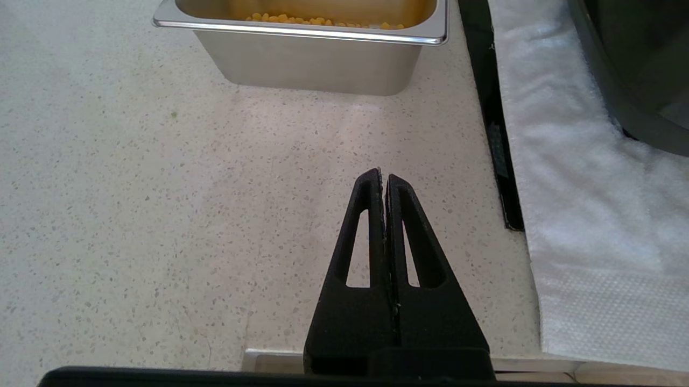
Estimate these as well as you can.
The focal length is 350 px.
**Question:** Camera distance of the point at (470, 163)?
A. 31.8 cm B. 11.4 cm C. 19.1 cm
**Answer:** A. 31.8 cm

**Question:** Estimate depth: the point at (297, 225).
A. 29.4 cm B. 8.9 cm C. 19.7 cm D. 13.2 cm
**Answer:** A. 29.4 cm

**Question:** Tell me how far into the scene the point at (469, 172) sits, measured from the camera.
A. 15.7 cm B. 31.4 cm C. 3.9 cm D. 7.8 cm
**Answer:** B. 31.4 cm

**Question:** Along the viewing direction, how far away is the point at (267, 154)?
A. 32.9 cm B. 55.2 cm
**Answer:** A. 32.9 cm

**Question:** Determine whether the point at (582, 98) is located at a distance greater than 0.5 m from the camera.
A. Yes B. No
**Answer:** B. No

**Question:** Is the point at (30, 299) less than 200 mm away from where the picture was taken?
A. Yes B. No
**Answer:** B. No

